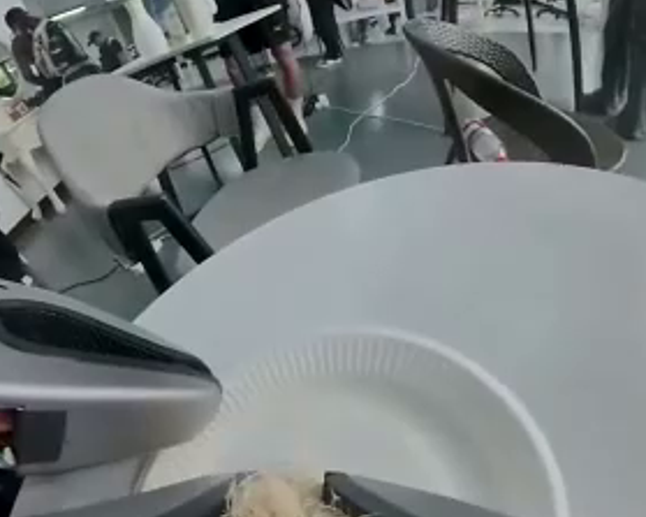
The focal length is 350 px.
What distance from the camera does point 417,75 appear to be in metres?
2.47

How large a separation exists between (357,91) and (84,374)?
2.73 meters

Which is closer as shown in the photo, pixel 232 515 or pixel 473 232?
pixel 232 515

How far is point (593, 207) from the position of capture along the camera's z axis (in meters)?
0.19

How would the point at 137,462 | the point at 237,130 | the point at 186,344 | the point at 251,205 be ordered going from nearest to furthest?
1. the point at 137,462
2. the point at 186,344
3. the point at 251,205
4. the point at 237,130

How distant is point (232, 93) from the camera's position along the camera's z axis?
0.80m

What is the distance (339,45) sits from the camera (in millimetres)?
3278

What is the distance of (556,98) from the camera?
1878mm

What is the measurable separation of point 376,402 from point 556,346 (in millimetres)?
83

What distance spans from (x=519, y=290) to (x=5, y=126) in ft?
11.59

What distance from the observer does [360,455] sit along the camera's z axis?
119 mm

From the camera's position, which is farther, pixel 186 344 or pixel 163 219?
pixel 163 219

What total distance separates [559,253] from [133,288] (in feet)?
5.40

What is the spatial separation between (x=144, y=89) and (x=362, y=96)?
194.4 cm

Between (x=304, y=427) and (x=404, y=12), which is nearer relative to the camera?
(x=304, y=427)

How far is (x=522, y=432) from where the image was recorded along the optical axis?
0.10 metres

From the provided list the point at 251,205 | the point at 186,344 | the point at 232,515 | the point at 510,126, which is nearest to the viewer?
the point at 232,515

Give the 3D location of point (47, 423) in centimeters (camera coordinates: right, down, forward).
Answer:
(-8.1, 4.6, 7.8)

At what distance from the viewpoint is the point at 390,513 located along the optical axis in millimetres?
75

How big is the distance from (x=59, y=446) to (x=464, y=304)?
0.566 feet

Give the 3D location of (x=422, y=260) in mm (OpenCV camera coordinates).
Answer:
(53, 1, 186)

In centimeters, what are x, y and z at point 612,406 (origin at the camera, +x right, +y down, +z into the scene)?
(11.7, 5.5, 11.1)

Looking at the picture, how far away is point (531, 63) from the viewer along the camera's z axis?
232.9cm
